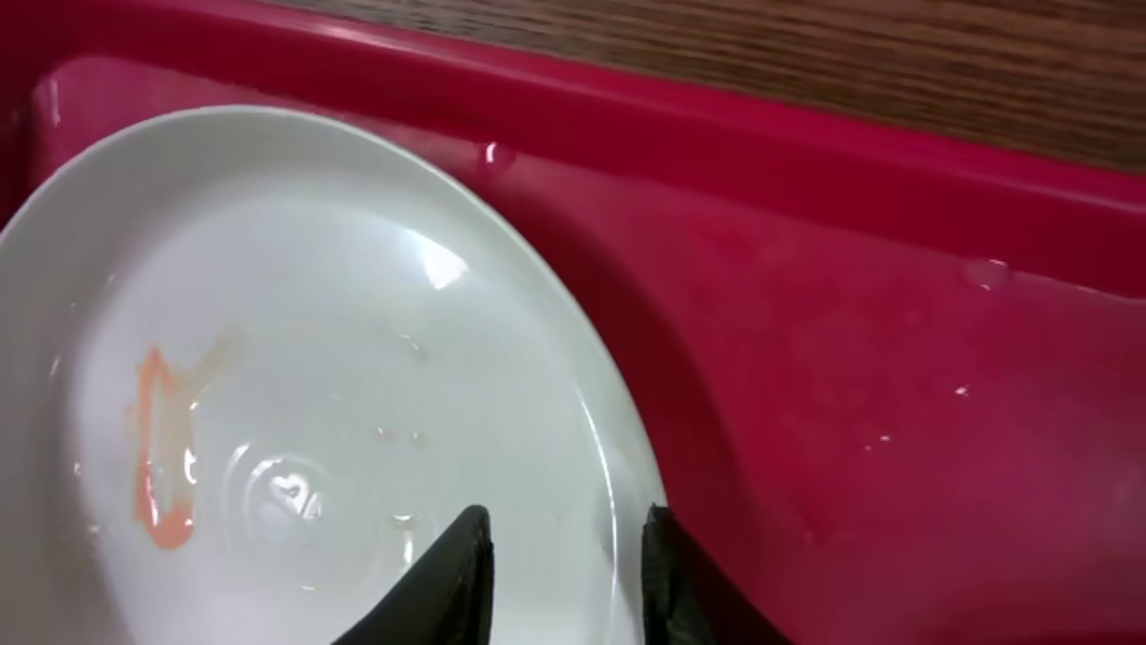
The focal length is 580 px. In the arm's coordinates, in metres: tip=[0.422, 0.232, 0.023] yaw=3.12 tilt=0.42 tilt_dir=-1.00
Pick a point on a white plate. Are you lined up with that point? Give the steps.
White plate: at (391, 391)
Spot straight below the gripper: (594, 485)
Offset right in the image ≈ -0.046 m
Offset up in the image ≈ 0.016 m
Image right, in the arm's axes = (cos(yaw), sin(yaw)) = (cos(3.12), sin(3.12)) = (-1.000, 0.022)
Image up, in the arm's axes = (-sin(yaw), cos(yaw)) = (-0.022, -1.000)
Move = offset right × image right + offset up × image up = -0.046 × (-1.000, 0.022) + 0.016 × (-0.022, -1.000) = (0.046, -0.017) m
Target = tip + move = (0.422, 0.232) + (0.046, -0.017) = (0.468, 0.215) m
Length of the move = √(0.046² + (-0.017)²) = 0.049 m
Lined up (within 0.02 m)? 0.049 ≥ 0.02, so no
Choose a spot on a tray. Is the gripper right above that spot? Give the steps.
Tray: at (856, 285)
Spot straight below the gripper: (594, 485)
Offset right in the image ≈ 0.047 m
Offset up in the image ≈ 0.041 m
Image right, in the arm's axes = (cos(yaw), sin(yaw)) = (cos(3.12), sin(3.12)) = (-1.000, 0.022)
Image up, in the arm's axes = (-sin(yaw), cos(yaw)) = (-0.022, -1.000)
Move = offset right × image right + offset up × image up = 0.047 × (-1.000, 0.022) + 0.041 × (-0.022, -1.000) = (-0.048, -0.040) m
Target = tip + move = (0.422, 0.232) + (-0.048, -0.040) = (0.374, 0.192) m
Length of the move = √((-0.048)² + (-0.040)²) = 0.062 m
Lined up (within 0.02 m)? 0.062 ≥ 0.02, so no
